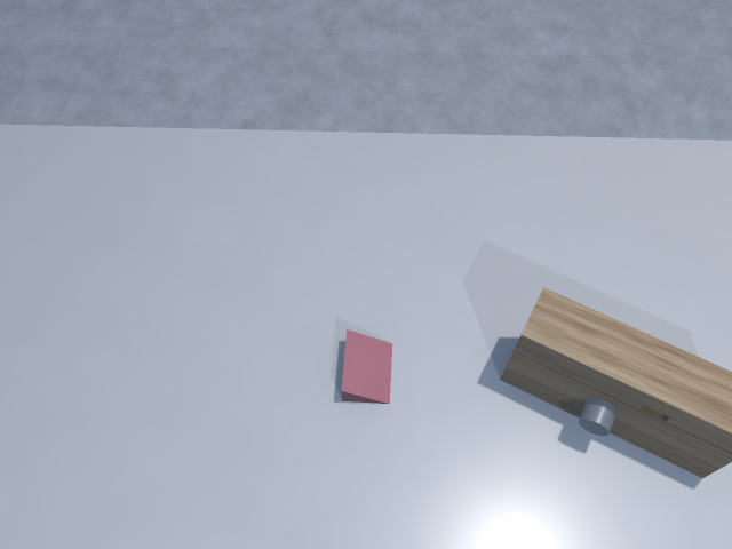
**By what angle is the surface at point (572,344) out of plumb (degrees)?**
90 degrees.

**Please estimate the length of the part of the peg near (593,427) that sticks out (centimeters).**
2 cm.

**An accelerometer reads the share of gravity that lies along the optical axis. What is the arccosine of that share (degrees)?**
29 degrees.

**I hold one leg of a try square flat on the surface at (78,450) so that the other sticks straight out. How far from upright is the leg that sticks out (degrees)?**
0 degrees.

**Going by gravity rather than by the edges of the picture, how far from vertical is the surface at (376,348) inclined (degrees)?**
58 degrees.

